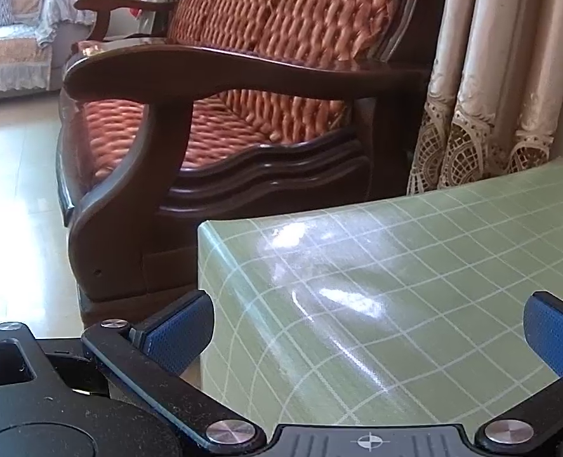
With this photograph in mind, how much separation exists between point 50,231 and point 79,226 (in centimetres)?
68.9

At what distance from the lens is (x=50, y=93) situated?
7.506 ft

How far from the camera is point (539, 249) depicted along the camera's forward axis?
38.8 cm

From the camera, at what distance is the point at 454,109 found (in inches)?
25.90

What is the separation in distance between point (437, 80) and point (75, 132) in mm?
671

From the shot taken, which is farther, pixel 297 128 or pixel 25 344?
pixel 297 128

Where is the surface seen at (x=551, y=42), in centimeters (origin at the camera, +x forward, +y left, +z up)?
(56.3, -38.3, 26.7)

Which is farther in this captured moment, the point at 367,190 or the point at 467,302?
the point at 367,190

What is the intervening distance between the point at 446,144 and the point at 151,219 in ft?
1.494

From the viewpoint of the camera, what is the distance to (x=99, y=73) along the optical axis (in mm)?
522

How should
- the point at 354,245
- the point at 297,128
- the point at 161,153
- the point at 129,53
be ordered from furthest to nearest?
the point at 297,128
the point at 161,153
the point at 129,53
the point at 354,245

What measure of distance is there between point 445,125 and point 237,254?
455mm

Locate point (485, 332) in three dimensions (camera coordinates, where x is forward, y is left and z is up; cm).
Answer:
(29.3, -13.4, -7.3)

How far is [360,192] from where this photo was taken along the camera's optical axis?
2.722 feet

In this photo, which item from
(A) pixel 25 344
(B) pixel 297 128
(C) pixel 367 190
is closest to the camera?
(A) pixel 25 344

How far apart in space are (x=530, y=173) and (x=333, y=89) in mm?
316

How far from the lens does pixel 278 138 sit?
1.019 meters

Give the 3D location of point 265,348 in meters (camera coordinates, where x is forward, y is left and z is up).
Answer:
(0.297, 0.012, -0.076)

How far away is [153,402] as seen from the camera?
0.242ft

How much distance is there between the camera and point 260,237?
0.383 meters

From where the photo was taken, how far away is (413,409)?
0.237 m

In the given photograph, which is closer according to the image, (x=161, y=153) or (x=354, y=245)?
(x=354, y=245)

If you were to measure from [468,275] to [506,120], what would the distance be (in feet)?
1.343
